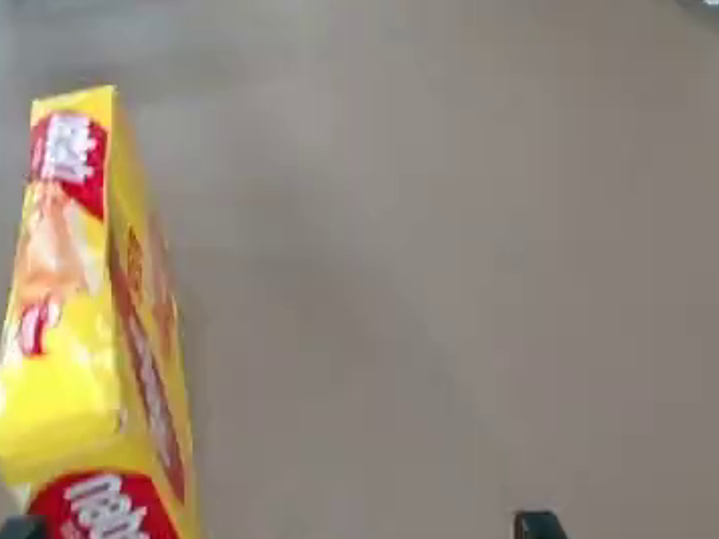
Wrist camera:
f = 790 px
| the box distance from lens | 204 millimetres |
